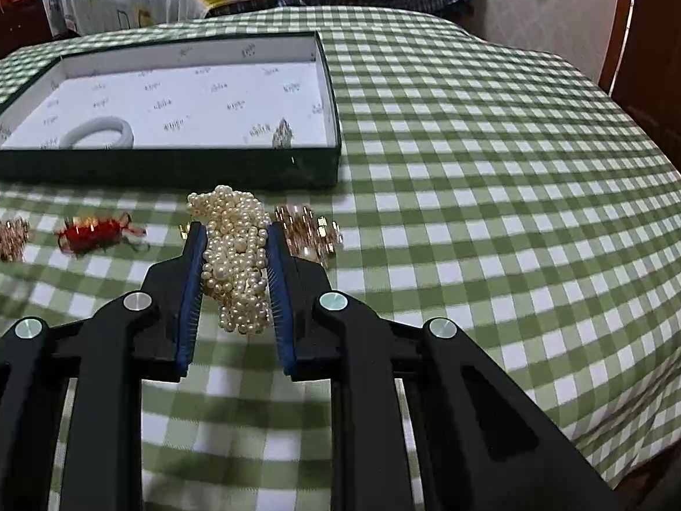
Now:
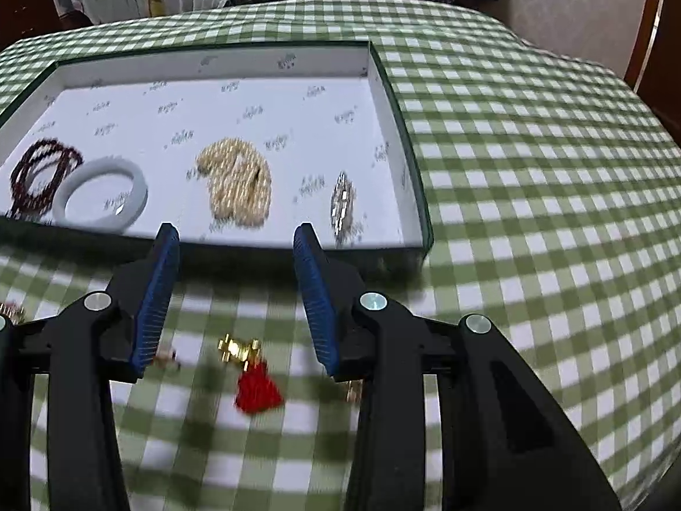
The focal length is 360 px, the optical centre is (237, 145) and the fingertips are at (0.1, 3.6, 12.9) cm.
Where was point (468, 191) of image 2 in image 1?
[399, 155]
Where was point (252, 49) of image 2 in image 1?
[221, 41]
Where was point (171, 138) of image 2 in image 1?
[154, 106]
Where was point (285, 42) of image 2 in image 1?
[248, 35]
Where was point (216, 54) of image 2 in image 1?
[192, 46]
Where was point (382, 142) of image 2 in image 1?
[320, 102]
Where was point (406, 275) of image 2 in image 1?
[330, 184]
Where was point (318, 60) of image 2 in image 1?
[275, 49]
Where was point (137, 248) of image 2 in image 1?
[122, 162]
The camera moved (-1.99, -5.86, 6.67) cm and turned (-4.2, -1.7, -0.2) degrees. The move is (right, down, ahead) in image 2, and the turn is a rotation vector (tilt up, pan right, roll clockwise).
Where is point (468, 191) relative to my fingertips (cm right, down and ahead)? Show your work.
Same point in image 1: (399, 155)
Lens distortion: too large to triangulate
Depth by eye ≈ 20.0 cm
Right of the camera ≈ 15.2 cm
Down from the camera ≈ 3.0 cm
Offset = (right, down, depth) - fingertips = (15.2, 3.0, 20.0) - (0.1, 3.6, 12.9) = (15.1, -0.6, 7.1) cm
Between the fingers? no
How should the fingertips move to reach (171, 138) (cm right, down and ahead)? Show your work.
Same point in image 1: (154, 106)
Lens distortion: small
Without the rotation = (154, 106) rotated by (4.2, 1.7, 0.2) degrees = (165, 79)
Parallax in y = 79 - 138 = -59 px
Pixels from centre = 79 - 145 = -66 px
Depth = (focal length × move down - pixels from centre × move ahead) / parallax = (360 × (-5.86) - (-66) × 6.67) / (-59) = (-2109.6 - (-440.22)) / (-59) = -1669.38 / (-59) = 28.3 cm
Right of the camera = (x - centre x) × depth / focal length = (171 - 237) × 28.3 / 360 = -5.2 cm
Down from the camera = (y - centre y) × depth / focal length = (138 - 145) × 28.3 / 360 = -0.6 cm
Offset = (right, down, depth) - fingertips = (-5.2, -0.6, 28.3) - (0.1, 3.6, 12.9) = (-5.3, -4.2, 15.4) cm
Between the fingers? no
